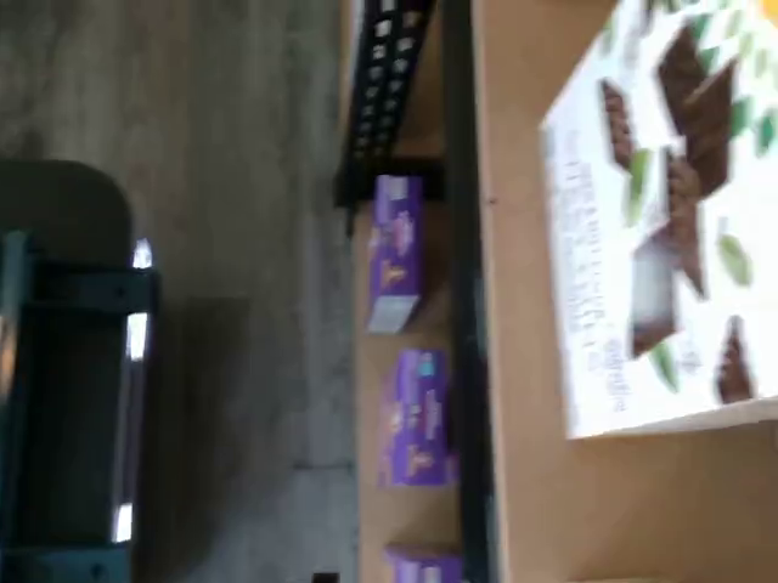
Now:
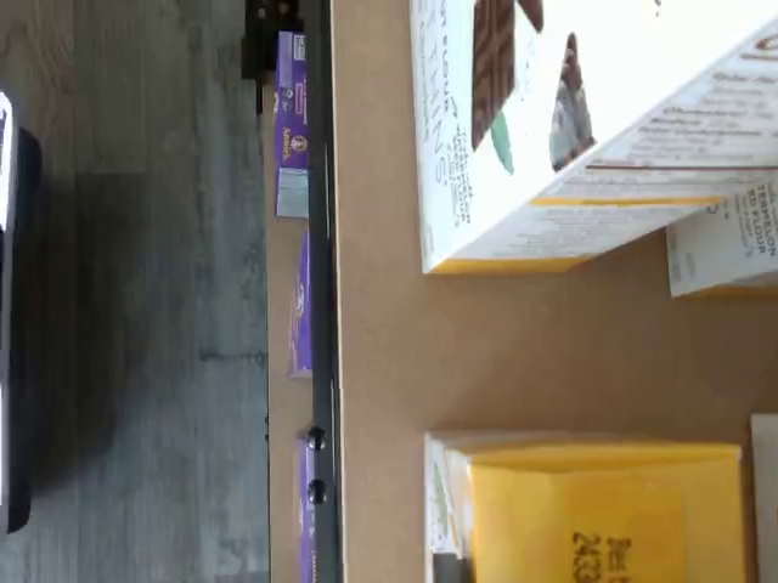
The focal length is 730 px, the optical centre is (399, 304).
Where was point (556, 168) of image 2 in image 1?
[723, 401]
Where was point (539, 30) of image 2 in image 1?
[704, 300]
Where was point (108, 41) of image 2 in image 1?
[217, 179]
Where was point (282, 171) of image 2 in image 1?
[381, 298]
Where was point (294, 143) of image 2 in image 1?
[393, 273]
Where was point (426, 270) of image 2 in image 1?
[571, 436]
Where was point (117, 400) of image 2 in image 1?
[216, 510]
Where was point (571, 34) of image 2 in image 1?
[735, 316]
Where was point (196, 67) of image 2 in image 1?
[293, 200]
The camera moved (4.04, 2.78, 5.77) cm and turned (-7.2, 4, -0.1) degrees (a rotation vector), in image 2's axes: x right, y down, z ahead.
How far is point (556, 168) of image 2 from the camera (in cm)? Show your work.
In image 1: (723, 401)
Lens distortion: small
Without the rotation = (723, 401) rotated by (7.2, -4, 0.1) degrees = (661, 308)
Disparity in y = 308 - 168 = 140 px
Pixels from centre = 308 - 304 = 4 px
Depth = (focal length × move down - pixels from centre × move ahead) / disparity = (730 × 2.78 - 4 × 5.77) / 140 = (2029.4 - 23.08) / 140 = 2006.32 / 140 = 14.3 cm
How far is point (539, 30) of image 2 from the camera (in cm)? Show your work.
In image 1: (704, 300)
Lens distortion: small
Without the rotation = (704, 300) rotated by (7.2, -4, 0.1) degrees = (648, 209)
Disparity in y = 209 - 30 = 179 px
Pixels from centre = 209 - 304 = -95 px
Depth = (focal length × move down - pixels from centre × move ahead) / disparity = (730 × 2.78 - (-95) × 5.77) / 179 = (2029.4 - (-548.15)) / 179 = 2577.55 / 179 = 14.4 cm
